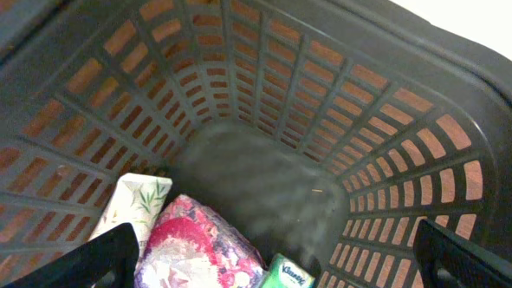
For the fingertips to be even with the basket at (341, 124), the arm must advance 18 centimeters.
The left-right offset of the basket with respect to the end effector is 6 centimeters to the right.
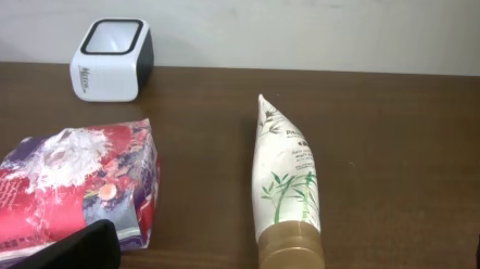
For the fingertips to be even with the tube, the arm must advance 17 centimeters.
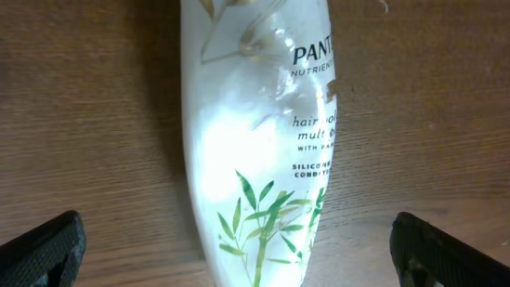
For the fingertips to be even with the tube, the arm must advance 3 centimeters.
